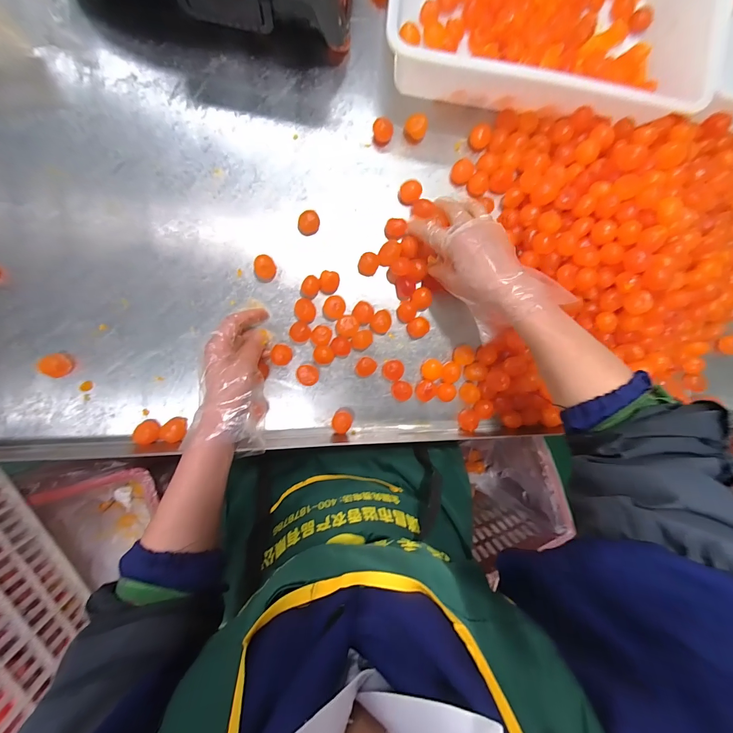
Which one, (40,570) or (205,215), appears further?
(40,570)

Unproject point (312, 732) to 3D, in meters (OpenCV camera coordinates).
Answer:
(-0.026, 0.172, 0.155)

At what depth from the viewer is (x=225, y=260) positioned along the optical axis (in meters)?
0.445

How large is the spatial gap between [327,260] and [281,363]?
15.8 cm

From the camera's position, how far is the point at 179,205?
0.432 m

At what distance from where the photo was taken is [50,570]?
524 mm

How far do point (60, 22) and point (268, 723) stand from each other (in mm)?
693

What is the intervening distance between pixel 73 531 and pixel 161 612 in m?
0.564

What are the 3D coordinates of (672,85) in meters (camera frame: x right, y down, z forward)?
(0.413, -0.379, 0.446)

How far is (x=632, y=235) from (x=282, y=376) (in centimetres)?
48.8

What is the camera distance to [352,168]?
45.6 centimetres

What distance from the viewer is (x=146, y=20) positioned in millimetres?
412

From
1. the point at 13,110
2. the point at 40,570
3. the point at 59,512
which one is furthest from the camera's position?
the point at 59,512

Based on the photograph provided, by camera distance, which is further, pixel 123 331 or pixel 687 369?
pixel 687 369

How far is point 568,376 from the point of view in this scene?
0.343m

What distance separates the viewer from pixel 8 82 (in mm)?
387

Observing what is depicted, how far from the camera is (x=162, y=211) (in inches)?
16.87

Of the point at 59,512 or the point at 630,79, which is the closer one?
the point at 630,79

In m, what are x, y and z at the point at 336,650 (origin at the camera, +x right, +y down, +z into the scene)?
(-0.019, 0.178, 0.207)

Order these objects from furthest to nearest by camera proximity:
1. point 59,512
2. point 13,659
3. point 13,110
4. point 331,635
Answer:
1. point 59,512
2. point 13,659
3. point 13,110
4. point 331,635

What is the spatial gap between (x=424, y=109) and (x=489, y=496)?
84.4cm

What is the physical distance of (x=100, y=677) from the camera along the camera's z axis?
0.232m

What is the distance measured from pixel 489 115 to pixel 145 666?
709 mm
